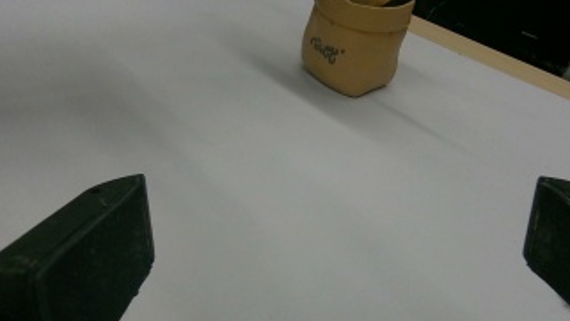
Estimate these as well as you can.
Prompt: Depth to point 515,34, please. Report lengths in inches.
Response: 64.3 in

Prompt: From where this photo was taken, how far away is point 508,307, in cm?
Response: 18.5 cm

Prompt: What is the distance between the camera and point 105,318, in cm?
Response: 7.1 cm

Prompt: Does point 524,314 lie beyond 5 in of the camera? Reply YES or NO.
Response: YES

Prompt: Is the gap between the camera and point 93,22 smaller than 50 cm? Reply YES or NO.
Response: YES

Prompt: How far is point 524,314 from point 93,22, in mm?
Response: 428 mm

